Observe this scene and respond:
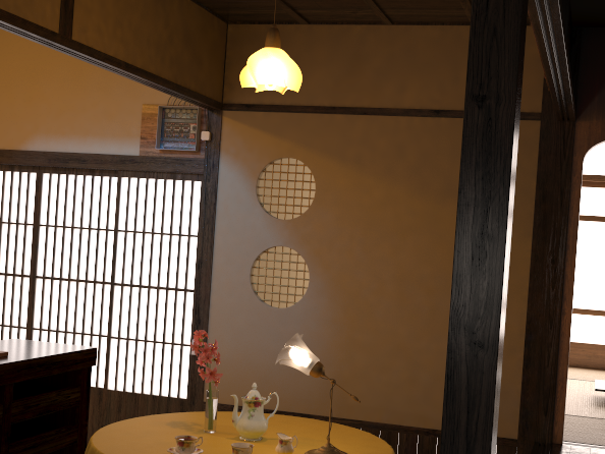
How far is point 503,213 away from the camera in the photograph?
181cm

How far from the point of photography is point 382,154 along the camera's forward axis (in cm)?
589

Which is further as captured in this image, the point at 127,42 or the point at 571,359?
the point at 571,359

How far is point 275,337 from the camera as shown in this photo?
608 centimetres

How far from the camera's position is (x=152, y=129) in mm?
6407

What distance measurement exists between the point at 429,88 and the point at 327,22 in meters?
0.82

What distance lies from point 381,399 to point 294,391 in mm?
595

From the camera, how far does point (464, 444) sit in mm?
1816

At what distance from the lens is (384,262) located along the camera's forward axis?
5.86m

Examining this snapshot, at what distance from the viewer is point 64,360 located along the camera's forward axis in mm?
4403

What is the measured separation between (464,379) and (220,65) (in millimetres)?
4679

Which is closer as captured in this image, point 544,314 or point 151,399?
point 544,314

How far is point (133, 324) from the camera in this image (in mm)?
8344

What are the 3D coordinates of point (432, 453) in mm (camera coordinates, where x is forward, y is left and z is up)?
(5708, -832, -1454)

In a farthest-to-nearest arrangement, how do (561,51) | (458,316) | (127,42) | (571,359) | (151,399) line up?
1. (571,359)
2. (151,399)
3. (127,42)
4. (561,51)
5. (458,316)

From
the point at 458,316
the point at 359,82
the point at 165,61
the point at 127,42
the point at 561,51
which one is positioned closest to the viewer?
the point at 458,316

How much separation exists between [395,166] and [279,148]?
2.66 ft

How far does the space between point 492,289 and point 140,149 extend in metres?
4.91

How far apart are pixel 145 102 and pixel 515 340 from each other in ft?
9.94

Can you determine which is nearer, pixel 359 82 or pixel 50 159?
pixel 359 82

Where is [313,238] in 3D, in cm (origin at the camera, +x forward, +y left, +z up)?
(602, -7, -8)

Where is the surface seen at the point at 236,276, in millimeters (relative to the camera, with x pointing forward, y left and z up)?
(6178, 445, -338)

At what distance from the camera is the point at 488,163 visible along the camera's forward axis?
1823 mm
